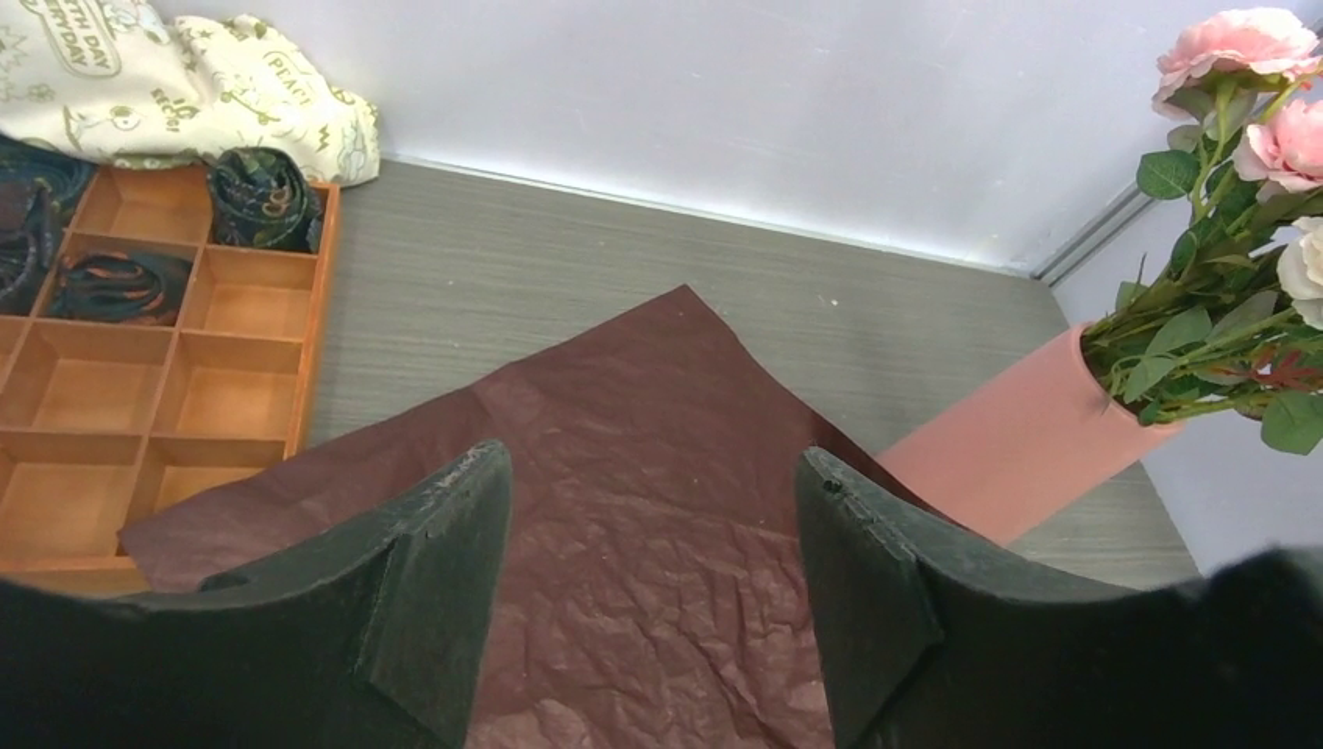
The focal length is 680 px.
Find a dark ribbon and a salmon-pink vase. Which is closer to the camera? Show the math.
Dark ribbon: at (264, 198), depth: about 52.0 cm
Salmon-pink vase: at (1035, 437), depth: about 44.3 cm
Comparison: 44.3 < 52.0
Answer: salmon-pink vase
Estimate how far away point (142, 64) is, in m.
0.514
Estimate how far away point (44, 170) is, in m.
0.497
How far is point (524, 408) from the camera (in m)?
0.580
